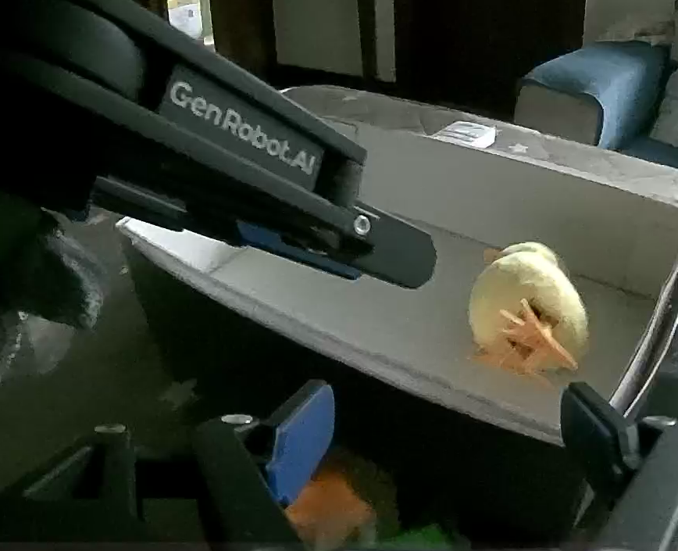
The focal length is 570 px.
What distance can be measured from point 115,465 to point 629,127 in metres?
1.42

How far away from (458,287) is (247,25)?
2.92m

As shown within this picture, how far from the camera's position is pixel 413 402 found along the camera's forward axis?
20.4 centimetres

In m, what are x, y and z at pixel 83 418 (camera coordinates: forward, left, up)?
(0.293, 0.143, -0.078)

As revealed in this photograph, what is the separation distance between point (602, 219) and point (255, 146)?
276 mm

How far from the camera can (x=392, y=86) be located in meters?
2.53

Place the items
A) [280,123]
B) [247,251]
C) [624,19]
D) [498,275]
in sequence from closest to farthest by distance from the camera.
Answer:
[280,123], [498,275], [247,251], [624,19]

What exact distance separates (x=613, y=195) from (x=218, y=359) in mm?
237

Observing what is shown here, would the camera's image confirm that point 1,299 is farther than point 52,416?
No

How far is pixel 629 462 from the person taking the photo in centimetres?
8.3

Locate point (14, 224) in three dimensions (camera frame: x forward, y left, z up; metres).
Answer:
(0.107, 0.068, 0.009)

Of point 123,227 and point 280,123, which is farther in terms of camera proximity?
point 123,227

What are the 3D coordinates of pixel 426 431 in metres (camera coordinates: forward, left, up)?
(0.210, -0.031, -0.058)

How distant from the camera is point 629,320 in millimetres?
305

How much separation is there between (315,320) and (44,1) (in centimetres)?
27.6

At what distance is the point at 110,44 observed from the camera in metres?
0.08

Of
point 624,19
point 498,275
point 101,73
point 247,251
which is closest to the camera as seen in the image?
point 101,73

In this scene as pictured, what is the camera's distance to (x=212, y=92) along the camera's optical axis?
0.09m

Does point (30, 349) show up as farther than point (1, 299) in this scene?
Yes

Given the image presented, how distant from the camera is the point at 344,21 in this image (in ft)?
8.31

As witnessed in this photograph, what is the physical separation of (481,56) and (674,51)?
1.11m

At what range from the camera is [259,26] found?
9.487 feet

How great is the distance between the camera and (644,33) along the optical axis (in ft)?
4.61
